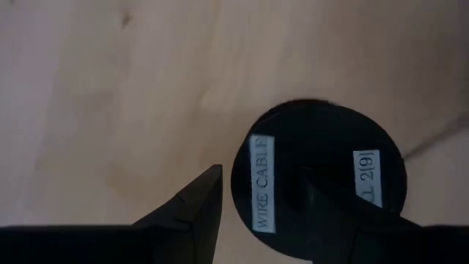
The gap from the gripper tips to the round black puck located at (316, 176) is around 3 cm.
